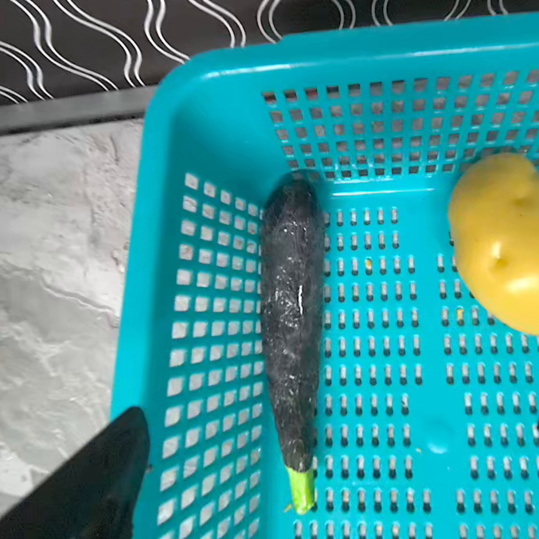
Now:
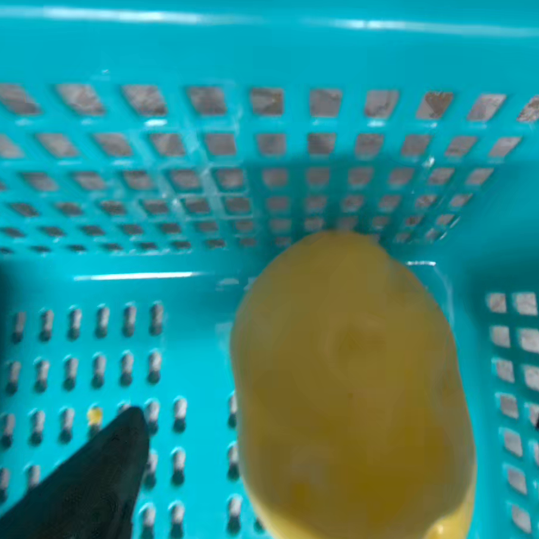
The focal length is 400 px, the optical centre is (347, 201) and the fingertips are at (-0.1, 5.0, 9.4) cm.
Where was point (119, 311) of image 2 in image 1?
[375, 212]
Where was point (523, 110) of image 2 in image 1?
out of view
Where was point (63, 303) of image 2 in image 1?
[347, 207]
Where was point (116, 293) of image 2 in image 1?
[373, 202]
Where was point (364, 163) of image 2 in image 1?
[520, 109]
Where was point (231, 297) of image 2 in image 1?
[433, 202]
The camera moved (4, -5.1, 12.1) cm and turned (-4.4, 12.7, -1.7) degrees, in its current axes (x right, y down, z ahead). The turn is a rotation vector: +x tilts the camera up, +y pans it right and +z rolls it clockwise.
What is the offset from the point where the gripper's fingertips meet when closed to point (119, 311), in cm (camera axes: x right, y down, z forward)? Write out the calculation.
Match in image 1: (375, 212)
Lens distortion: small
With the camera's turn undone = (375, 212) rotated by (4.4, -12.7, 1.7) degrees = (286, 181)
Parallax in x = 286 - 119 = 167 px
Pixels from centre = 286 - 347 = -61 px
Depth = (focal length × move right - pixels from centre × move ahead) / parallax = (400 × 4 - (-61) × 12.1) / 167 = (1600 - (-738.1)) / 167 = 2338.1 / 167 = 14.0 cm
Right of the camera ≈ -8.0 cm
Down from the camera ≈ 3.6 cm
From the fingertips = (right, down, depth) - fingertips = (-8.0, 3.6, 14.0) - (-0.1, 5.0, 9.4) = (-7.9, -1.4, 4.6) cm
Would the fingertips close on that exact spot? no
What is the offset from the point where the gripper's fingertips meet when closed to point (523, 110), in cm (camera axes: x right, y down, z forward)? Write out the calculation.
Match in image 1: out of view, so can't triangulate
Depth ≈ 8.1 cm
Right of the camera = (x - centre x) × depth / focal length = (523 - 347) × 8.1 / 400 = 3.6 cm
Down from the camera = (y - centre y) × depth / focal length = (110 - 201) × 8.1 / 400 = -1.8 cm
From the fingertips = (right, down, depth) - fingertips = (3.6, -1.8, 8.1) - (-0.1, 5.0, 9.4) = (3.7, -6.8, -1.3) cm
Would the fingertips close on that exact spot? no
